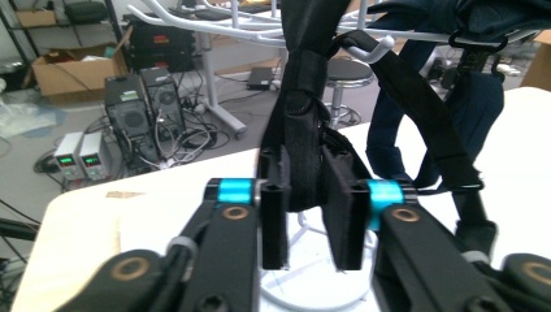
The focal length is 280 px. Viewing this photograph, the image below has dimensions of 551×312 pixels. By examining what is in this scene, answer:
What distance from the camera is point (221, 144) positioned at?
1.609m

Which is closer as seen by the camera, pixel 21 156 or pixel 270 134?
pixel 270 134

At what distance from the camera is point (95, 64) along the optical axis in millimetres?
1906

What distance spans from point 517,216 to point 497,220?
2.7cm

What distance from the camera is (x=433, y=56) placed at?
217.7 cm

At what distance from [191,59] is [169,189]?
7.945ft

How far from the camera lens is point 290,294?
0.243 m

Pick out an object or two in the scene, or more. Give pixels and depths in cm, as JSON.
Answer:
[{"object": "limp black strap", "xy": [306, 130], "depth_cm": 8.7}]

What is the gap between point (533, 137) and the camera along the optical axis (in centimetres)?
45.3

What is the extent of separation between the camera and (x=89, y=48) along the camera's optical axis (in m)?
2.116

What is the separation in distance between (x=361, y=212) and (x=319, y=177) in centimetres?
1.9

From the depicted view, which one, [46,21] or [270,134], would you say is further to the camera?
[46,21]

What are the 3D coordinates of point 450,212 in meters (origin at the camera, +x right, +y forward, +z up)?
(0.200, 0.321, -0.065)

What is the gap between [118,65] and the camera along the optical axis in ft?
6.763

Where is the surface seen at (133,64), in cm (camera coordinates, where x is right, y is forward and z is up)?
(-120.7, 237.4, 77.4)

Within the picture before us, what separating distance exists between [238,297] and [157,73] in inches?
68.82

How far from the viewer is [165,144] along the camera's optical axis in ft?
5.106

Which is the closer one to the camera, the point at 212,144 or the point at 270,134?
the point at 270,134
